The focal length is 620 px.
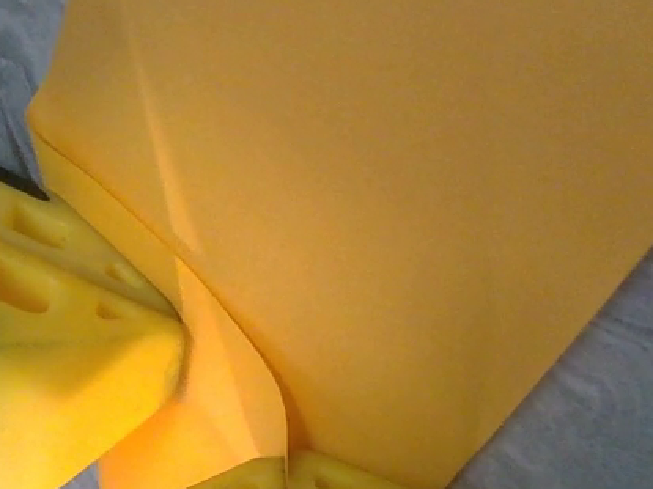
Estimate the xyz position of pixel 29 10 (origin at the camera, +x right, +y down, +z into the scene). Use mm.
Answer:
(-56, -44, 112)

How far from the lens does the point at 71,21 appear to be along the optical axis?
0.346ft

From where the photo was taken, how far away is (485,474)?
3.10 inches

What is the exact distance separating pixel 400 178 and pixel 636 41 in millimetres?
29

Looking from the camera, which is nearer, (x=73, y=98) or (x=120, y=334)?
(x=120, y=334)

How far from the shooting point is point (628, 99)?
0.210 feet

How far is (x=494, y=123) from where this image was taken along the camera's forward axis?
0.233 ft

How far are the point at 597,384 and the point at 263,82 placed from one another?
0.06m

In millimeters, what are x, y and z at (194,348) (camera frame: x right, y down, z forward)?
(-22, 17, 99)

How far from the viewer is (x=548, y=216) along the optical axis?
0.229 feet

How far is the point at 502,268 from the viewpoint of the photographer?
7.3 cm

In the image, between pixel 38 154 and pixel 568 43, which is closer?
pixel 568 43

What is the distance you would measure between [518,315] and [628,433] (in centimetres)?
1.7

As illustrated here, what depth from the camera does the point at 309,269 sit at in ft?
0.28

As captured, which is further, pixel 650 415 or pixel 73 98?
pixel 73 98

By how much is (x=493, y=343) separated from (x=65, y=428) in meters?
0.06

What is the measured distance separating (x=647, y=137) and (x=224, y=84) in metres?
0.06

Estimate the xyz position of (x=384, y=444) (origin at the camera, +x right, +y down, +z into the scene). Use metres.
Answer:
(0.008, 0.027, 0.085)

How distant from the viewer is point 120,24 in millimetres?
99

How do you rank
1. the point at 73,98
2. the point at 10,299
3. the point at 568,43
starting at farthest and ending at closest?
the point at 73,98
the point at 10,299
the point at 568,43

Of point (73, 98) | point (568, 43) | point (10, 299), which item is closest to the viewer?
point (568, 43)

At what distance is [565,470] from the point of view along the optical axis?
0.07 metres
